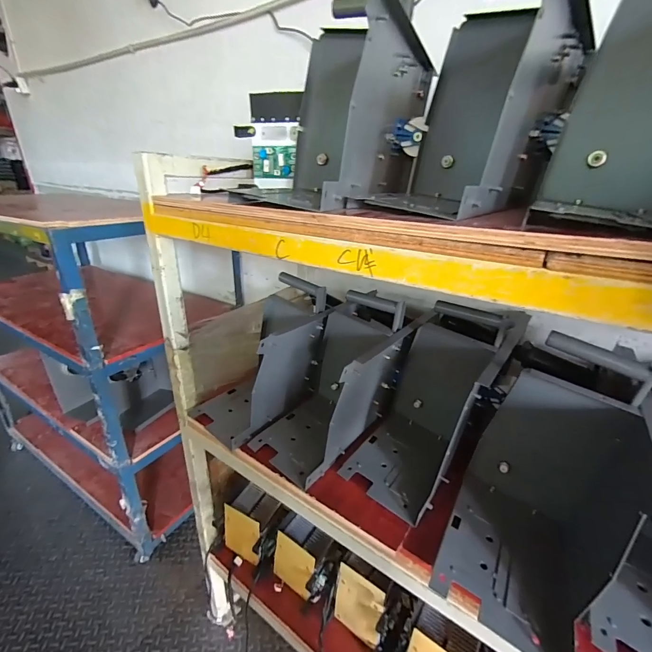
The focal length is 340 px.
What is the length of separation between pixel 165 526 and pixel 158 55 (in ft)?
7.359

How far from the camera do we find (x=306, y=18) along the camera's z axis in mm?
1058

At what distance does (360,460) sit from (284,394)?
234 mm

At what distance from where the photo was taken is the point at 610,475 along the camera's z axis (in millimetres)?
509

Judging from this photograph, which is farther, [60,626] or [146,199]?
[60,626]

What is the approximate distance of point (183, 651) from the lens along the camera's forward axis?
1.219 metres

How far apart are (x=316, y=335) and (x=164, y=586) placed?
1357 mm

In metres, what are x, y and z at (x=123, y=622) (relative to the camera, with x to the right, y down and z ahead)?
(-0.765, 1.117, 1.296)

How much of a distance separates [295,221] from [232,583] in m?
1.043

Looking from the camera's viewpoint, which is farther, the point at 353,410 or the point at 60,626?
the point at 60,626

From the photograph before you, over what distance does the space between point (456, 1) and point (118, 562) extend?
2.191 metres

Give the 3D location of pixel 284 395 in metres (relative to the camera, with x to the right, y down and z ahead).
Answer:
(-0.099, 0.165, 0.817)

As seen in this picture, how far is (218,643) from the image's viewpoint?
1.245 metres

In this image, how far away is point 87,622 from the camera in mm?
1285

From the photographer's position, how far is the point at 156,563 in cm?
146.9

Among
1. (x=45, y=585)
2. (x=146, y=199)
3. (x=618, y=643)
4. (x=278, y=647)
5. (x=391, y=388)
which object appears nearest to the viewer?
(x=618, y=643)

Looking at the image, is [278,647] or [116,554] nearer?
[278,647]

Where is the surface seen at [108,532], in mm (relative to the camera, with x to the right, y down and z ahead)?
(-1008, 957, 1593)

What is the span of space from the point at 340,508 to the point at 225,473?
53.9 cm

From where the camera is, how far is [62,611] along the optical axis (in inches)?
51.67

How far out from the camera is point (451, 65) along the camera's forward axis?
1.826 feet

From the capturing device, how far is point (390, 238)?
1.284 ft

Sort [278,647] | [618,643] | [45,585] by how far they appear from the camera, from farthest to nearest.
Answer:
[45,585] → [278,647] → [618,643]
